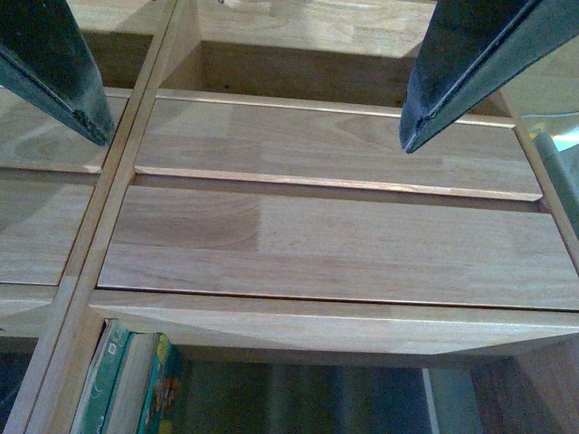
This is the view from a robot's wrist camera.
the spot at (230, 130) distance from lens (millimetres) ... 511
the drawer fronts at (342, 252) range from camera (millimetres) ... 423
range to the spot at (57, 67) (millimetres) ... 81
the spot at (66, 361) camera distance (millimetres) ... 337
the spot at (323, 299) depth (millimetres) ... 396
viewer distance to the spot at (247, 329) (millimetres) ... 434
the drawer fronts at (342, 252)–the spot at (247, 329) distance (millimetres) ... 147
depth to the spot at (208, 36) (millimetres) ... 838
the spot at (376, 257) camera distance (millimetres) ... 424
